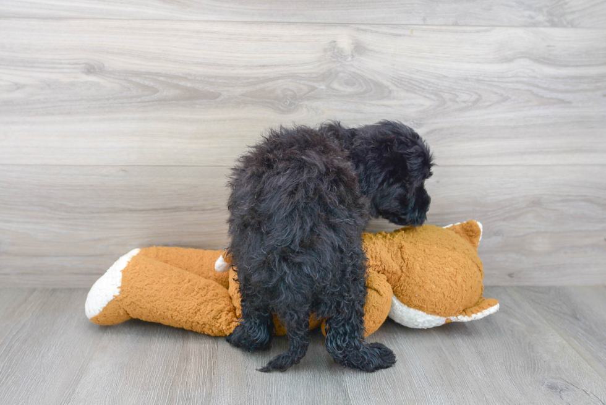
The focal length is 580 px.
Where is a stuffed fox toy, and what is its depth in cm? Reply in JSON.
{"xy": [211, 282], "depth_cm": 82.2}
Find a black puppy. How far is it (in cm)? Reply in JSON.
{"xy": [318, 230], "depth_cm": 66.6}
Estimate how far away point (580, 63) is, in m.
0.887
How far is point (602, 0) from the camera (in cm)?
87.4
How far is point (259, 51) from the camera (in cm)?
85.9
